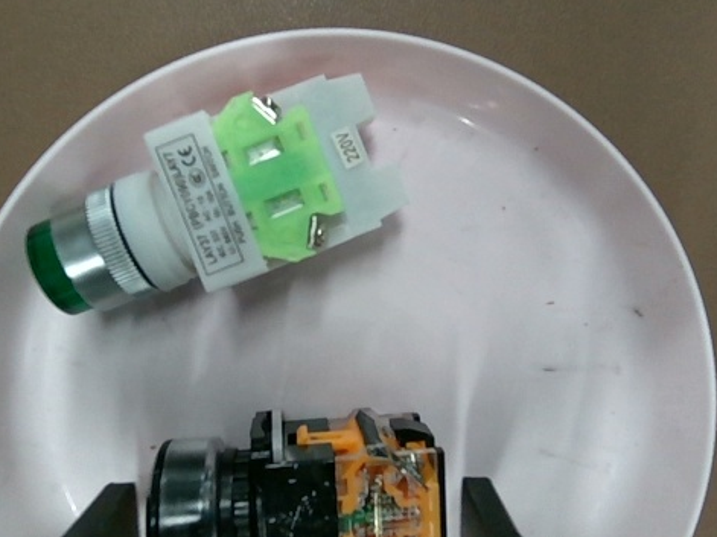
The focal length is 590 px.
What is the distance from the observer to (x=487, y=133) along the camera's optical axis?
0.15 m

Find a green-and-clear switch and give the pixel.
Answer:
(213,200)

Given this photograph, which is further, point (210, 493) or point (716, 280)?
point (716, 280)

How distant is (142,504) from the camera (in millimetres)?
153

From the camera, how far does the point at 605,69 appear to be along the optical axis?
158 millimetres

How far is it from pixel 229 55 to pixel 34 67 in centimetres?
5.6

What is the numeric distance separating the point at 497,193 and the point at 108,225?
0.311 feet

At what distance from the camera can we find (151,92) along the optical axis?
0.13 m

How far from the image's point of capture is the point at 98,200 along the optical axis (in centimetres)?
12.6

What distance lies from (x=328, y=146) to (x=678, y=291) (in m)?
0.09

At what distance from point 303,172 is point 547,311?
7.7 centimetres

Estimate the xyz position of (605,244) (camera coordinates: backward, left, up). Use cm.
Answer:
(-15.4, -6.3, 0.6)

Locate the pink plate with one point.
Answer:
[533, 283]

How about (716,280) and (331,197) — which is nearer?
(331,197)

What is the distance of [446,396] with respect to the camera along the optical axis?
15.9cm

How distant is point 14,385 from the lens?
0.475 ft

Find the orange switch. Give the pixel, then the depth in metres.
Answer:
(305,511), 0.129 metres

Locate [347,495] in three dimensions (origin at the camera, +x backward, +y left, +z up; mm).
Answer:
(-132, 2, -51)

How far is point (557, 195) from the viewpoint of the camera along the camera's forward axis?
0.503ft
